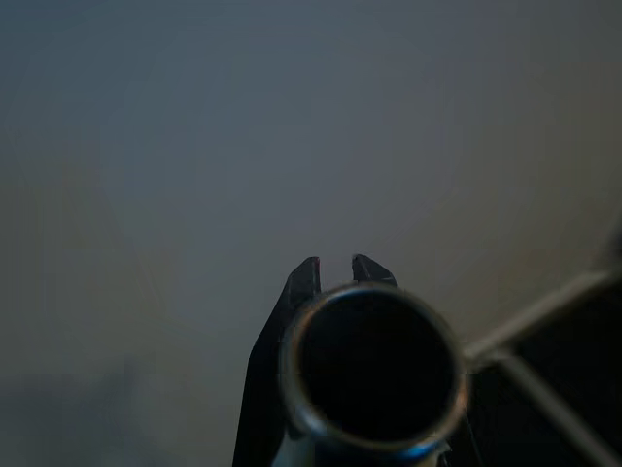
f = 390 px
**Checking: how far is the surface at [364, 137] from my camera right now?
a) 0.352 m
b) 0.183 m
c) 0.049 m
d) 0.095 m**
a

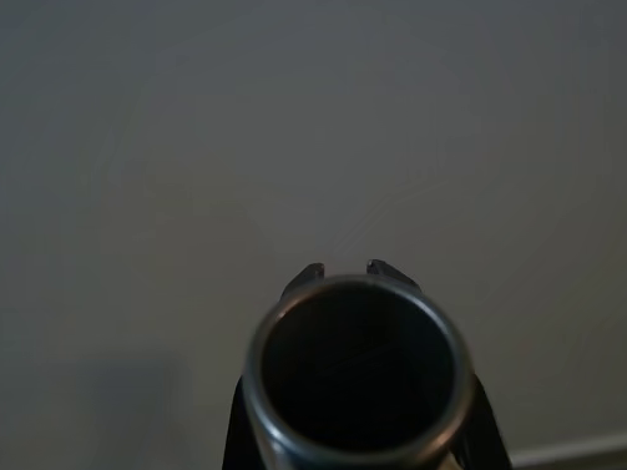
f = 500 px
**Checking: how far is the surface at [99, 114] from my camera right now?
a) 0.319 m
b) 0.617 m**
a

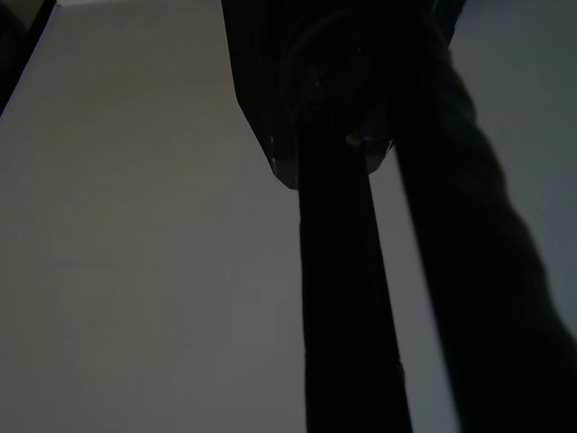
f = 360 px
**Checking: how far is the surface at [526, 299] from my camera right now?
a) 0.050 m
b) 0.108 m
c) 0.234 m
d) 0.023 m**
a

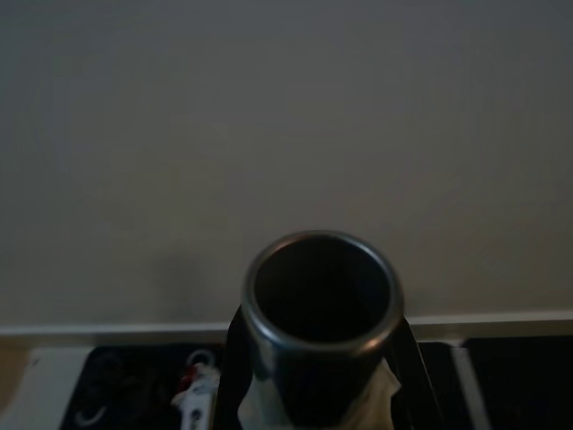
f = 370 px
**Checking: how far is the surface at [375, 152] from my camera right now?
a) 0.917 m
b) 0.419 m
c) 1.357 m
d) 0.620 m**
b

